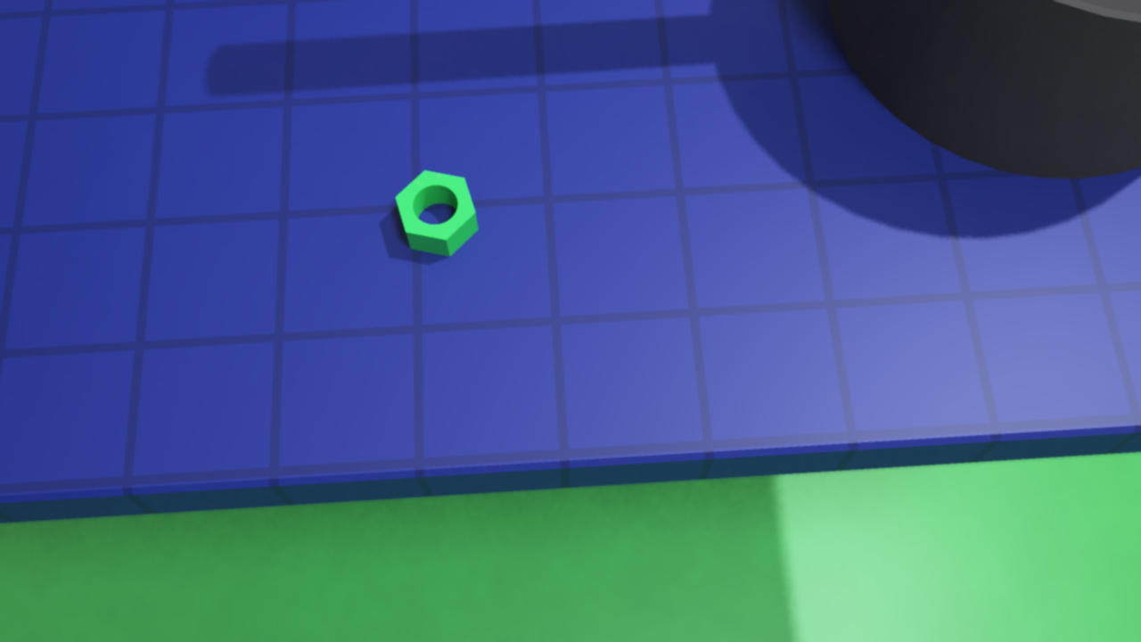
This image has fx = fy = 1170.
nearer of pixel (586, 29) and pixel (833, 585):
pixel (586, 29)
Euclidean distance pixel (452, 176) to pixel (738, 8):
14.0 centimetres
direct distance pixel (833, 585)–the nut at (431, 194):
76.8 centimetres
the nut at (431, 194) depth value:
43.0 centimetres
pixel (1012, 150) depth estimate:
42.7 centimetres
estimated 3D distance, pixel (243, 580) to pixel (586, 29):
77.6 centimetres
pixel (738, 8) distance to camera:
47.1 centimetres
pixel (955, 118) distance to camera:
42.6 centimetres
